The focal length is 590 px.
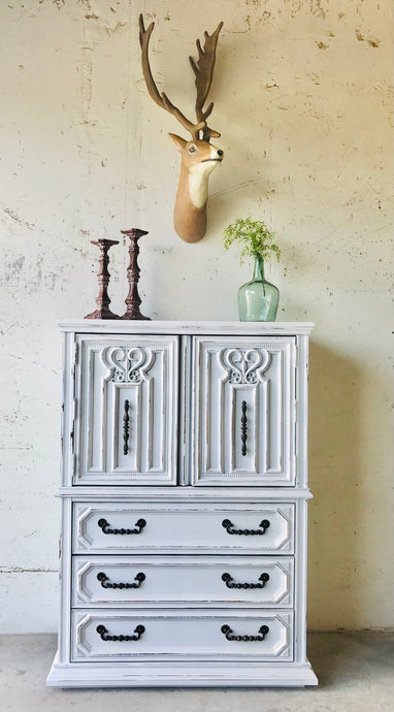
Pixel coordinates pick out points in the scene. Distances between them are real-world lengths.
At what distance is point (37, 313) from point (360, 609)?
83.7 inches

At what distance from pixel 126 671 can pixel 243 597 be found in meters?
0.54

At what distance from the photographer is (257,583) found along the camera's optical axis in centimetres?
235

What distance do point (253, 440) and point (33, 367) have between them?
1.14 metres

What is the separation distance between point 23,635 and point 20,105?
2.53 metres

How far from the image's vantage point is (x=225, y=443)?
2.37 m

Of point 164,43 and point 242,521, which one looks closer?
point 242,521

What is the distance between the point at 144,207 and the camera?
9.36 ft

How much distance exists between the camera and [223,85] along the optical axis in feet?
9.43

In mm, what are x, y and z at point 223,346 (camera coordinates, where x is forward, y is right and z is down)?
(2373, 106, -40)

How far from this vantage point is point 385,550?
2.88m

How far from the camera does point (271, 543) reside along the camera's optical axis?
93.2 inches

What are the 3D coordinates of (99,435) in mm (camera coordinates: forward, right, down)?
(2348, -389, 319)

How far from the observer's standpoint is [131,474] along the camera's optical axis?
235 cm

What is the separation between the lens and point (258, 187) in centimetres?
289

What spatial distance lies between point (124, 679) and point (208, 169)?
2168 mm

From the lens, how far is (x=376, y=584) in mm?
2873

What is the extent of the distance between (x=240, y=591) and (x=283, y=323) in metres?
1.09

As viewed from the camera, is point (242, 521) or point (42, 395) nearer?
point (242, 521)

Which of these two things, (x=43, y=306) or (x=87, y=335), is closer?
(x=87, y=335)

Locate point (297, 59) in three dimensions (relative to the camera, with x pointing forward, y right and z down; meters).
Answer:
(2.90, 0.50, -1.46)
